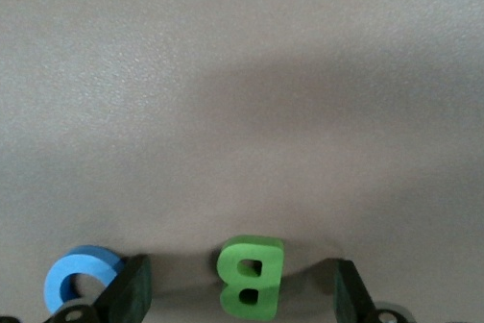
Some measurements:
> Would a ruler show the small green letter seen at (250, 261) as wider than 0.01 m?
Yep
